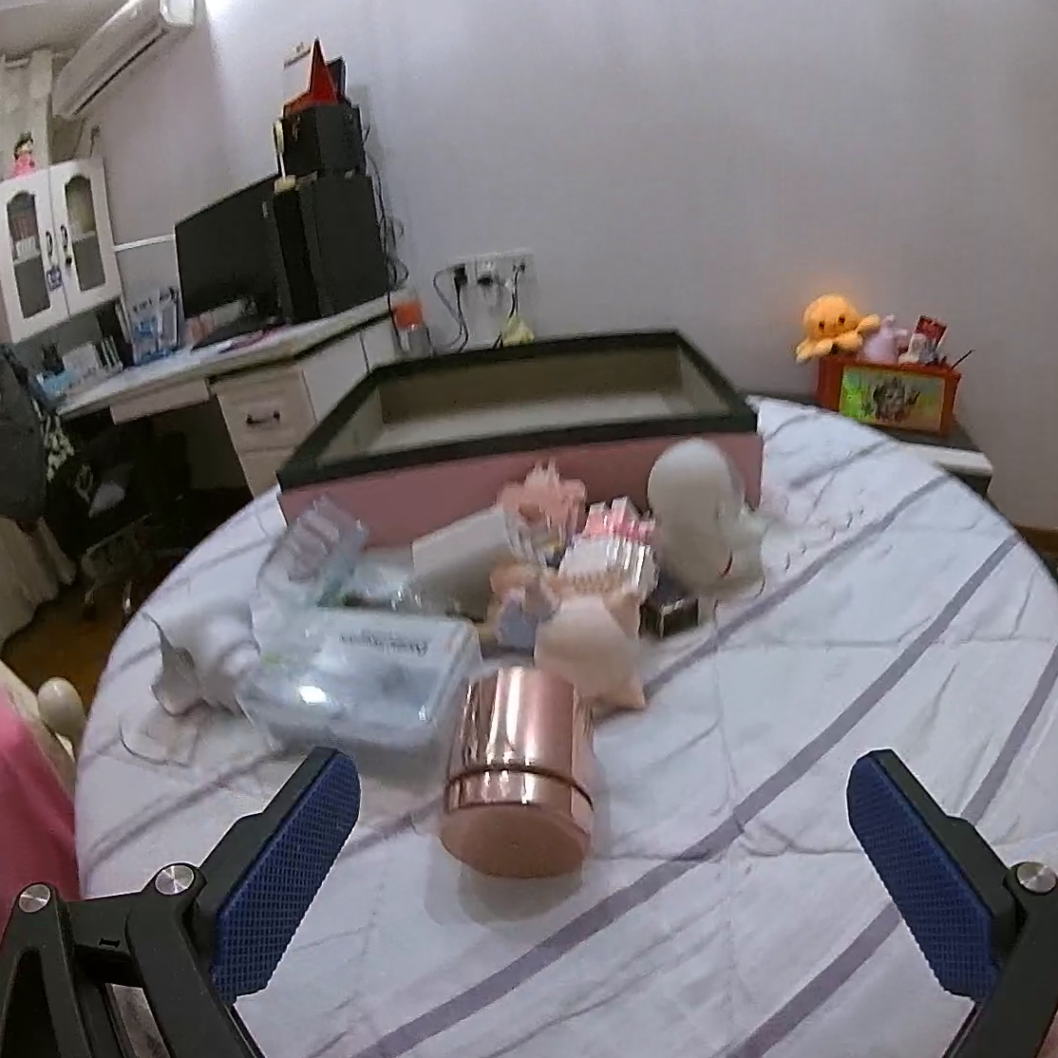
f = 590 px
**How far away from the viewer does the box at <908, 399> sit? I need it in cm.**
~114.7cm

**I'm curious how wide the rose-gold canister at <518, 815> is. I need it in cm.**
~4.1cm

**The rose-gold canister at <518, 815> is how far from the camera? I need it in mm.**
~149mm

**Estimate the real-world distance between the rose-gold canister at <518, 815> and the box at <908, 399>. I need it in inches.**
~52.2in

